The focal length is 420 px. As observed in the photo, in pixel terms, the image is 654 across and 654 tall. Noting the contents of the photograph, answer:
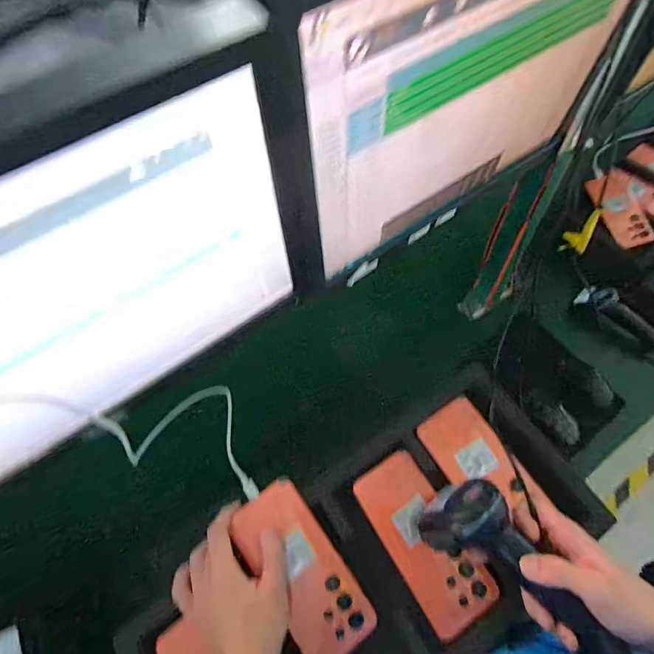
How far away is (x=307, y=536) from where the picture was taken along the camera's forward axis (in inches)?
18.40

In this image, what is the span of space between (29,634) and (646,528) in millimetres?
1557

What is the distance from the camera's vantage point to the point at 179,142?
8.08 inches

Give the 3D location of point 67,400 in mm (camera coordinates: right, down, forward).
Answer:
(-196, 54, 338)

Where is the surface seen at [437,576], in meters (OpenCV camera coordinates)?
(0.116, 0.257, 0.454)

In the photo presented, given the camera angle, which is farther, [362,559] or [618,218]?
[618,218]

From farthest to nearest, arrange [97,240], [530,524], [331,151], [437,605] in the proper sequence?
[437,605], [530,524], [331,151], [97,240]

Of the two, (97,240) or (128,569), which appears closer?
(97,240)

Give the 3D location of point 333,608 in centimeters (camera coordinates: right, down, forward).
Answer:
(0.8, 28.3, 45.1)

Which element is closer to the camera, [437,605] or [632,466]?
[437,605]

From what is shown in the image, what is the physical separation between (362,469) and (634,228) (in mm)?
789

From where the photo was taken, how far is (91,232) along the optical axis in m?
0.232

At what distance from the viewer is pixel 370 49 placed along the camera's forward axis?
9.15 inches

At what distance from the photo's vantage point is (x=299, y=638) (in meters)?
0.440

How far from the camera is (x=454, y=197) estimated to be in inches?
18.32

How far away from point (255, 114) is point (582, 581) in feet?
1.341

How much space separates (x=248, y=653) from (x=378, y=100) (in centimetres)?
47.4

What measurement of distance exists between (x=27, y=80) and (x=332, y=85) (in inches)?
5.93

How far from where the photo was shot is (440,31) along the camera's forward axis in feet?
0.824

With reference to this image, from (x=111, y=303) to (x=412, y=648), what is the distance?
0.424m

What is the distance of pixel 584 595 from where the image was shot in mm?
331

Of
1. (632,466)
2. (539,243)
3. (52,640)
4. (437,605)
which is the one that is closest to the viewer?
(437,605)

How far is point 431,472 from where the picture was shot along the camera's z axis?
49.3 cm
